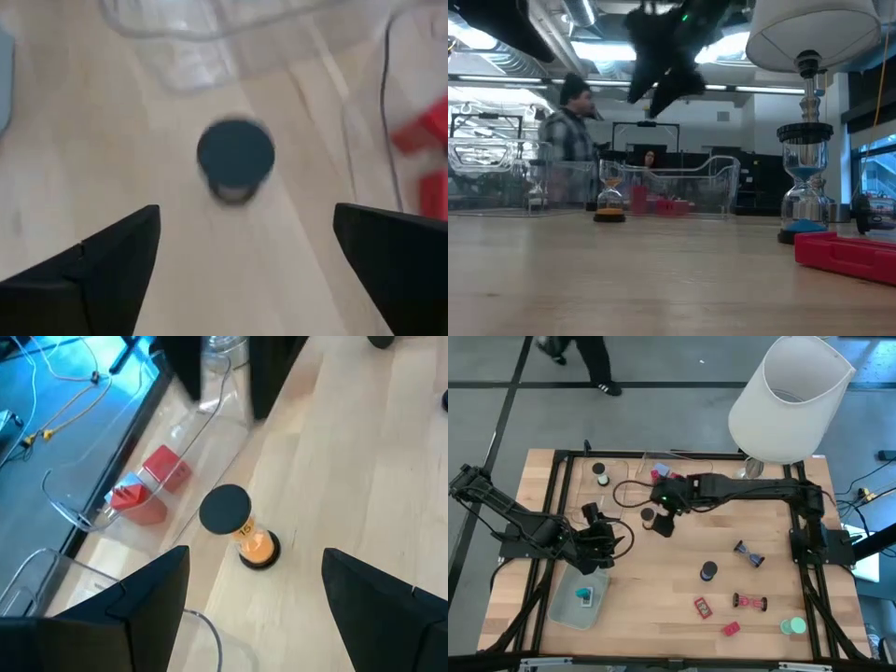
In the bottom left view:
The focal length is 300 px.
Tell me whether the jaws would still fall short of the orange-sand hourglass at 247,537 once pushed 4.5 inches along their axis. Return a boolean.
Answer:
true
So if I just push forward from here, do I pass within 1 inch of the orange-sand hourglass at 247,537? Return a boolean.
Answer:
false
